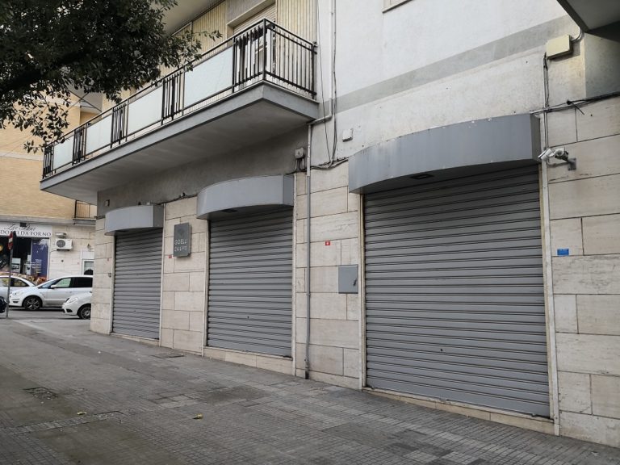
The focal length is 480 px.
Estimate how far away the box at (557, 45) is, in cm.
547.7
